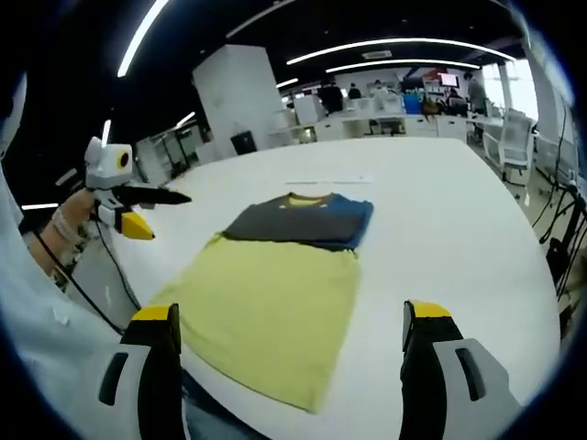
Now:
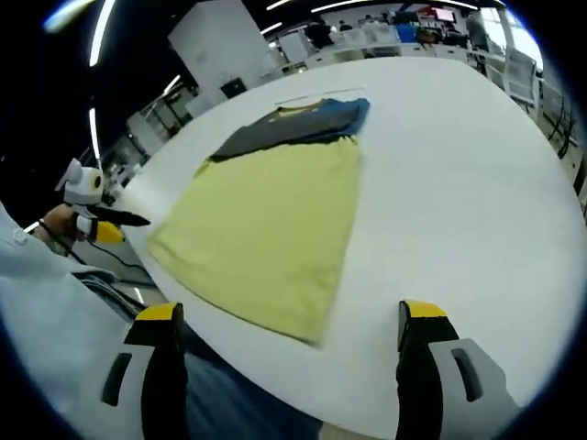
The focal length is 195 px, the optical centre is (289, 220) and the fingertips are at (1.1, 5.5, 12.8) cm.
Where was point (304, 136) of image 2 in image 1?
[312, 239]
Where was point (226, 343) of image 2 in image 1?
[236, 405]
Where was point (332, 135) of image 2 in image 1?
[338, 245]
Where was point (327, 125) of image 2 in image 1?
[335, 232]
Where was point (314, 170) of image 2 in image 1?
[319, 280]
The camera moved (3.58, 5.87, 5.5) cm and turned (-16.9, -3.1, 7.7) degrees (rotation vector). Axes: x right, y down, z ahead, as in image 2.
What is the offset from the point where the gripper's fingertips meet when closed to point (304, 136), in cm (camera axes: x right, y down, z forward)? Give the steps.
In image 1: (312, 239)
Lens distortion: too large to triangulate
Depth by eye ≈ 29.4 cm
Right of the camera ≈ 2.3 cm
Down from the camera ≈ -13.6 cm
Offset = (right, down, depth) − fingertips = (2.3, -13.6, 29.4) − (1.1, 5.5, 12.8) = (1.2, -19.1, 16.6) cm
Between the fingers? no
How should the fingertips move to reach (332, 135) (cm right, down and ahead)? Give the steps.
In image 1: (338, 245)
Lens distortion: too large to triangulate
Depth by eye ≈ 25.8 cm
Right of the camera ≈ 6.1 cm
Down from the camera ≈ -12.3 cm
Offset = (right, down, depth) − fingertips = (6.1, -12.3, 25.8) − (1.1, 5.5, 12.8) = (5.0, -17.8, 13.0) cm
Between the fingers? no
